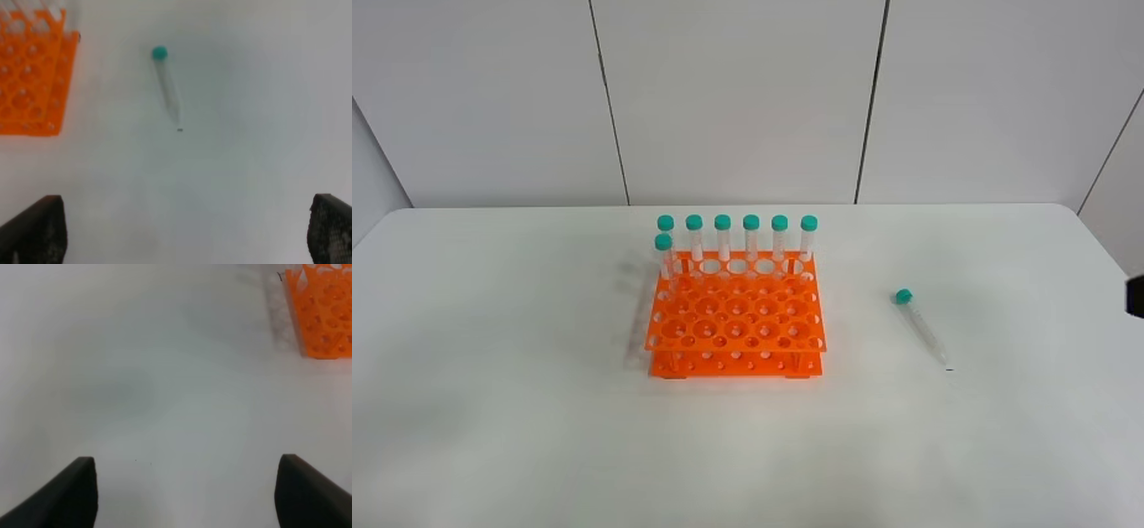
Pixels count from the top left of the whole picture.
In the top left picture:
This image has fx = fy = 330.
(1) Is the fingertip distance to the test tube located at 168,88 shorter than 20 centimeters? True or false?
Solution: false
